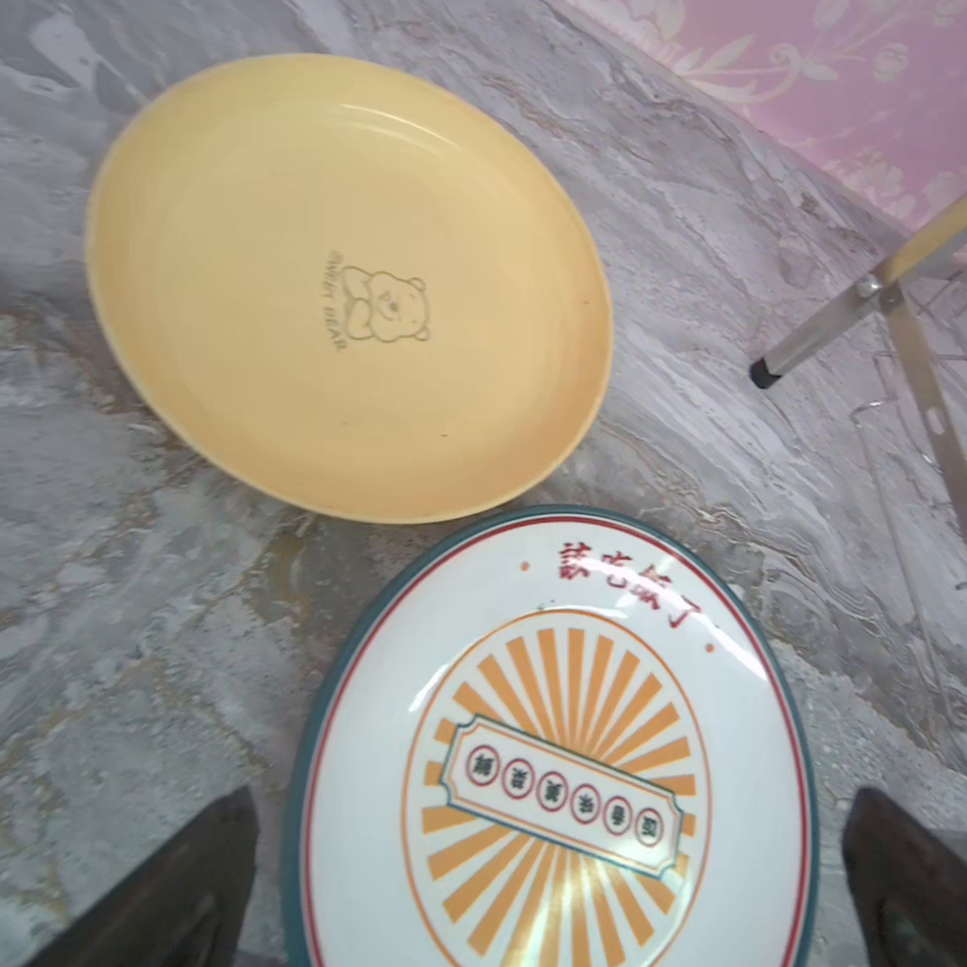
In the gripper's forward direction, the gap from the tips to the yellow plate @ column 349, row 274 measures 21.0 cm.
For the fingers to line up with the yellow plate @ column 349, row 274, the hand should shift 8.3 cm left.
